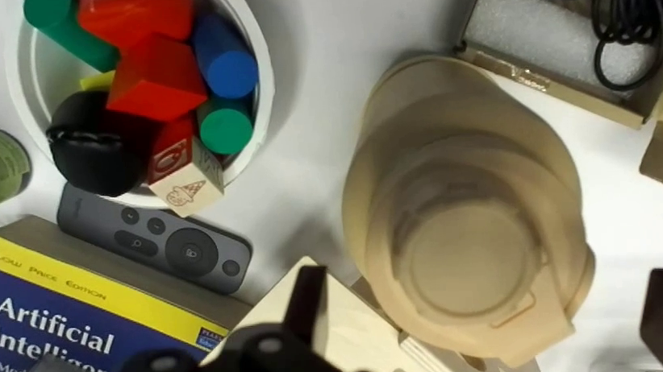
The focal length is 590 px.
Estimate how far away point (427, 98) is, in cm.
22.2
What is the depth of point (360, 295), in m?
0.321
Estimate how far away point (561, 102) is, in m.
0.399
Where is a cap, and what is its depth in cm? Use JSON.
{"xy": [470, 257], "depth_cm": 15.9}
